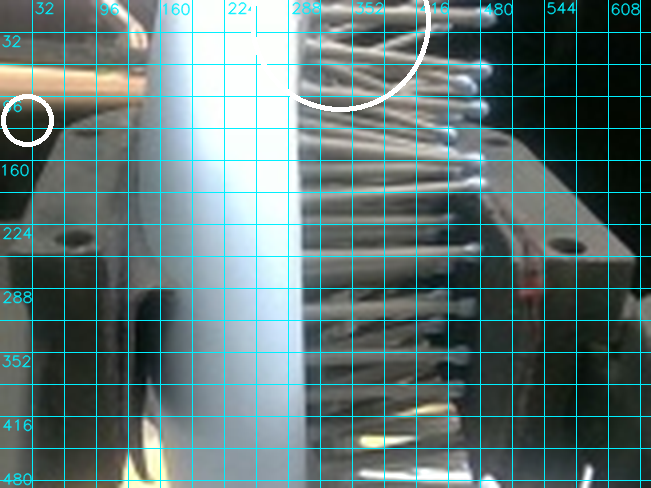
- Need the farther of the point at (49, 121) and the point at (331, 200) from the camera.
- The point at (49, 121).
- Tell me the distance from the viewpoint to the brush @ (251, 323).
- 0.085 metres.
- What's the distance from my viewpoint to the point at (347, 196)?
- 0.104 metres.
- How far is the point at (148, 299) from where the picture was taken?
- 0.088 metres.
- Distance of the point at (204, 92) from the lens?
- 0.086 metres.
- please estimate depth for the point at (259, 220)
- 0.085 metres.
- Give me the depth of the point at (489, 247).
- 0.098 metres.
